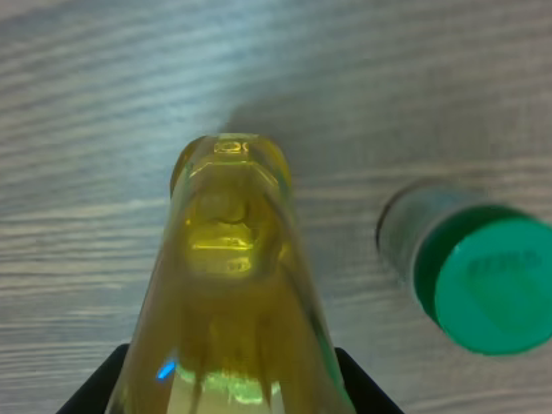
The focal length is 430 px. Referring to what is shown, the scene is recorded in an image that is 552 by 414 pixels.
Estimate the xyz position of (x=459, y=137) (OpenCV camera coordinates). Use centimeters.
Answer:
(10.6, -4.0, 25.9)

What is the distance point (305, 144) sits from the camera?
0.831 ft

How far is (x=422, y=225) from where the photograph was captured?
0.219 meters

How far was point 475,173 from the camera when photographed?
0.265 meters

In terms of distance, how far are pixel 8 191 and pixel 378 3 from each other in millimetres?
238

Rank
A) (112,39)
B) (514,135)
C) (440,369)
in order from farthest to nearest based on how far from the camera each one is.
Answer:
1. (440,369)
2. (514,135)
3. (112,39)

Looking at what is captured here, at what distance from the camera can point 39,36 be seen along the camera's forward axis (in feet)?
0.745

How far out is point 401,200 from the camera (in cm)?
26.0

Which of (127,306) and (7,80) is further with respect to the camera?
(127,306)

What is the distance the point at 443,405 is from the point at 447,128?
0.190 m

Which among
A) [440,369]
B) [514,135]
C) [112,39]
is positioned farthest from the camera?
[440,369]

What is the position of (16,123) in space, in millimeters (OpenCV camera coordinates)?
(-149, -48, 237)

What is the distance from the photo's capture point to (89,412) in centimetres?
6.2

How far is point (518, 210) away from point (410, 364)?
14.2 centimetres

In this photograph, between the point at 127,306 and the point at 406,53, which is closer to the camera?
the point at 406,53

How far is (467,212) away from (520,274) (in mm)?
34

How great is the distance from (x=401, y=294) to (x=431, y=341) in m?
0.041

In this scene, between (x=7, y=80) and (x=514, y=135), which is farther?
(x=514, y=135)

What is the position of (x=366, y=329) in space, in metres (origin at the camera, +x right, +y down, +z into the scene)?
(0.059, 0.080, 0.286)

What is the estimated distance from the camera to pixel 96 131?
0.794ft

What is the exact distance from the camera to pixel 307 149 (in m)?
0.254

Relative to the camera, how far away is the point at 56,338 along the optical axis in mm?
273

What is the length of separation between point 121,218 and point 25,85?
3.62 inches
